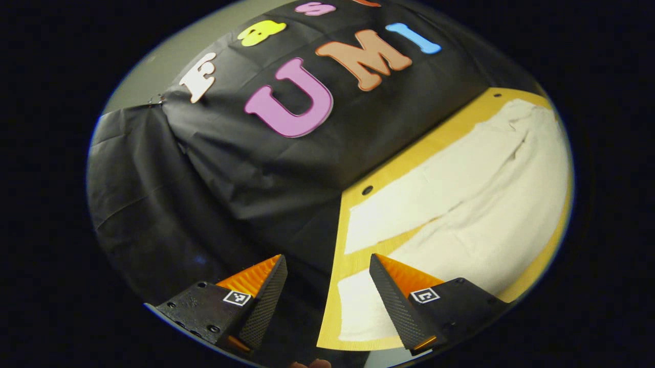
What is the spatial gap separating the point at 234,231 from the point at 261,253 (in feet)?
0.567

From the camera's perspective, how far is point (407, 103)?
1.669 ft

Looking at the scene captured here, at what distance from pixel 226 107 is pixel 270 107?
0.667 feet

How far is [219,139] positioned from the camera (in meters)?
0.555

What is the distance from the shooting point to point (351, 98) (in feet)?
1.655

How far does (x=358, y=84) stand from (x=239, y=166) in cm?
59.5

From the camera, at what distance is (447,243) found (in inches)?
8.45

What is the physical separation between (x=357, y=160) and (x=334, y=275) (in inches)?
19.14

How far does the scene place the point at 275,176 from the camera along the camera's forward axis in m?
0.653

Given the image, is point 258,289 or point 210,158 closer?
point 258,289

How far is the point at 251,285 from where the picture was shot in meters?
0.082

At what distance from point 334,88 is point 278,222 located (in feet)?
2.254

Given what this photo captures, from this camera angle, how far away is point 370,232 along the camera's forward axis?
0.415 metres

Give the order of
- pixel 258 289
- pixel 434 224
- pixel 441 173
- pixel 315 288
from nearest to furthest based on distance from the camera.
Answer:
1. pixel 258 289
2. pixel 434 224
3. pixel 441 173
4. pixel 315 288

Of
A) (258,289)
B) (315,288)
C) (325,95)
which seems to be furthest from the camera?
(315,288)

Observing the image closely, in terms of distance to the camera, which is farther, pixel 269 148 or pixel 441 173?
pixel 269 148

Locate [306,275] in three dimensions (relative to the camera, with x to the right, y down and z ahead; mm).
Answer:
(-101, 519, 725)

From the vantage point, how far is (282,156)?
1.985ft

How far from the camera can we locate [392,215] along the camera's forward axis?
1.345 feet

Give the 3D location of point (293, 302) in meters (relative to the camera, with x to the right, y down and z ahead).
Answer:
(-0.142, 0.567, 0.527)

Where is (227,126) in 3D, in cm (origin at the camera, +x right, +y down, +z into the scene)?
(-40.2, -28.1, 53.8)

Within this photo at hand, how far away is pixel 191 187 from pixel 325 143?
2.007ft

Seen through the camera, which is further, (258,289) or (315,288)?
(315,288)
